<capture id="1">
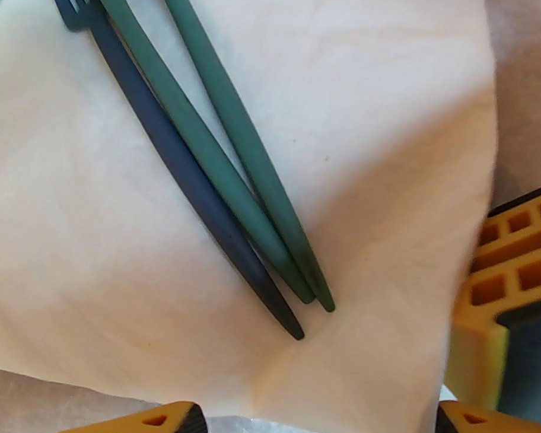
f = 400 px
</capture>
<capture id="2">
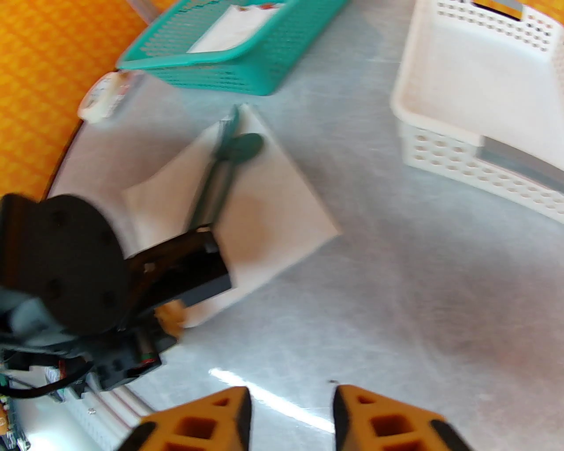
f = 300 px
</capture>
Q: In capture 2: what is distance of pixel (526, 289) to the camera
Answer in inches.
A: Maybe 7.2 in.
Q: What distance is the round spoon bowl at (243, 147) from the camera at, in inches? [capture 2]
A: I'd say 11.9 in.
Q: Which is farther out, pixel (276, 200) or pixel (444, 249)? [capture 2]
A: Farther: pixel (276, 200)
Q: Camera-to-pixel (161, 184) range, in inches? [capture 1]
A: Close to 4.9 in.
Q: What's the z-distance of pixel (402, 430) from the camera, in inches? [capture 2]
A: The depth is 2.4 in.
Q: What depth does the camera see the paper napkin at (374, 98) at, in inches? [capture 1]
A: Roughly 5.1 in.
